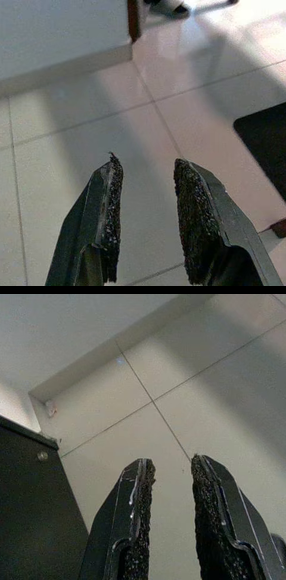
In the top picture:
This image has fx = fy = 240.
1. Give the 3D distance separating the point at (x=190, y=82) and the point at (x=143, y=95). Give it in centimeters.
19.8 cm
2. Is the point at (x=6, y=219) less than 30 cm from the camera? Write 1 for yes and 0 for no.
0
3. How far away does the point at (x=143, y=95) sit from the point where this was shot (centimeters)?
96.7 cm
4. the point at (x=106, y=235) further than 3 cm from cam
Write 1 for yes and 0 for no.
1
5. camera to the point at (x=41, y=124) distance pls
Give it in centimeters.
91.9 cm
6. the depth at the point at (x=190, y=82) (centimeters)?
98.6 cm
